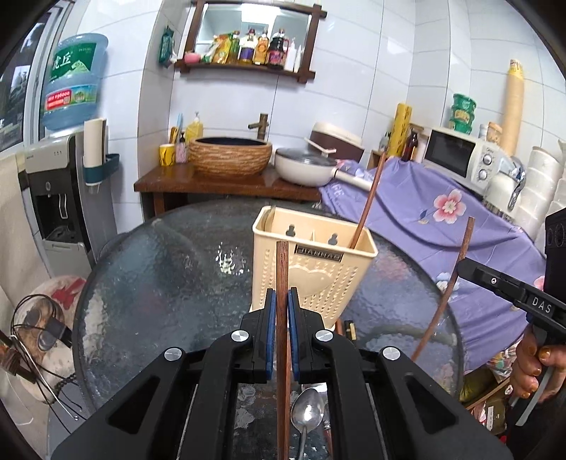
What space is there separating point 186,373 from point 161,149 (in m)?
1.157

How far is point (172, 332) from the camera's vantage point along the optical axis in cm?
26.1

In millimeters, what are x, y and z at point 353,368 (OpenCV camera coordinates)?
(24, 44, 61)

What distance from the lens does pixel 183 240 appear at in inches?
18.09

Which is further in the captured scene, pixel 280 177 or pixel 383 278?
pixel 280 177

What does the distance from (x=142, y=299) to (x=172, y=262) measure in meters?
0.109

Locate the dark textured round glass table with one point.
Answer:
(159, 283)

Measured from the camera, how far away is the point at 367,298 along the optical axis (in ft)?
1.289

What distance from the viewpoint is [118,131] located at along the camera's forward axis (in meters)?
0.636

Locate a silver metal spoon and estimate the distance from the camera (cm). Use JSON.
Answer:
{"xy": [307, 414], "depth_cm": 18.3}

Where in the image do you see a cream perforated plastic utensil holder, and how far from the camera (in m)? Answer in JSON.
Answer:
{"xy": [318, 269], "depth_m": 0.245}

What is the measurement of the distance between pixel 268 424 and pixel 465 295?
0.746 meters

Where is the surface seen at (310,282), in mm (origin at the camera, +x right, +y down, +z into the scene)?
(33, 54, 256)

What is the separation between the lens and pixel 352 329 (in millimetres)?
316

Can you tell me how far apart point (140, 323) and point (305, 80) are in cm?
128.8

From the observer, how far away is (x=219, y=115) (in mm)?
1044

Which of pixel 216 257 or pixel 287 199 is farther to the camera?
pixel 287 199

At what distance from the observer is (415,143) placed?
97.0cm

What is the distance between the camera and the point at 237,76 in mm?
939
